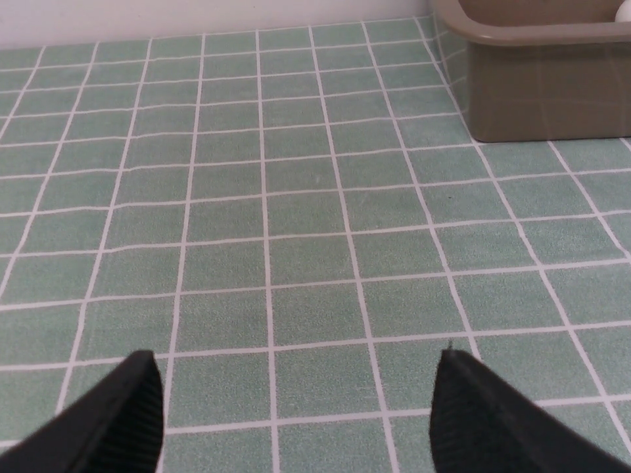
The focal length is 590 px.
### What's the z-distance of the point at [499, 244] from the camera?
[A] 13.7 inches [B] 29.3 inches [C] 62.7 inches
[A]

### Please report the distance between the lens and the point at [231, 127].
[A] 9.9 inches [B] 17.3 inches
[B]

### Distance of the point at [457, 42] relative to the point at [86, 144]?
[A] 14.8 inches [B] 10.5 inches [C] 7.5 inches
[B]

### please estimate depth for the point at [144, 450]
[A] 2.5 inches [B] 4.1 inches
[B]

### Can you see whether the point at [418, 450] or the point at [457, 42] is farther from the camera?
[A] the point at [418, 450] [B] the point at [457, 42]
[B]

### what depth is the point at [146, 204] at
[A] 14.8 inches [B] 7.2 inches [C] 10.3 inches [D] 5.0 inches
[A]

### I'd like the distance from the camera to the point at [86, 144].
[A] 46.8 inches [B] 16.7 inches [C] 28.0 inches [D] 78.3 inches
[B]

